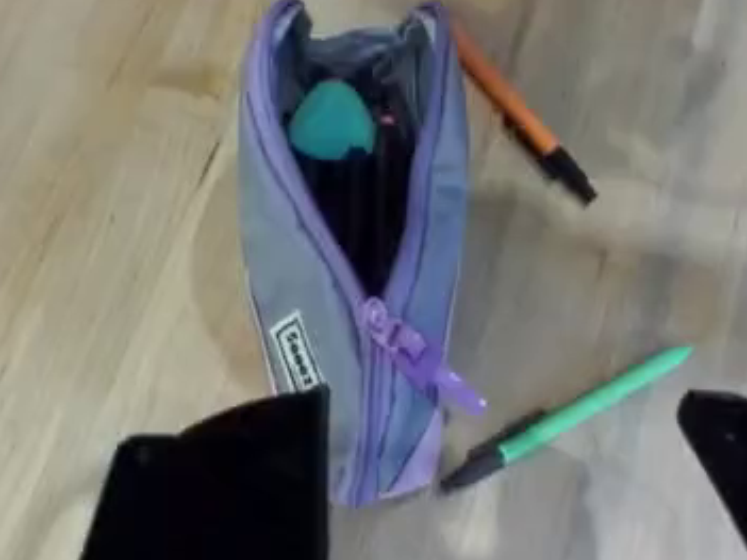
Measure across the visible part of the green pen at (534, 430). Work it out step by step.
Actual span: about 14.3 cm
Edge pixels: (440, 482), (689, 347)
Span in the image = sqrt((689 - 440)^2 + (482 - 347)^2) = 283 px
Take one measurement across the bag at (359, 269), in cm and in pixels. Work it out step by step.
Actual span: about 22.1 cm
Edge pixels: (344, 35), (374, 501)
Span in the image = sqrt((374 - 344)^2 + (501 - 35)^2) = 467 px
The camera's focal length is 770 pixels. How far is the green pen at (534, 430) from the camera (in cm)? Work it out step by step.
Distance from the camera = focal length * actual span / span in the image = 770 * 14.3 / 283 = 38.9 cm
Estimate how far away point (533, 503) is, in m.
0.371
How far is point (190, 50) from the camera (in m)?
0.418
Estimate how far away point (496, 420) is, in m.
0.380
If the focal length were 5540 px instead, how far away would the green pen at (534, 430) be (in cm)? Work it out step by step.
Distance from the camera = focal length * actual span / span in the image = 5540 * 14.3 / 283 = 279.9 cm
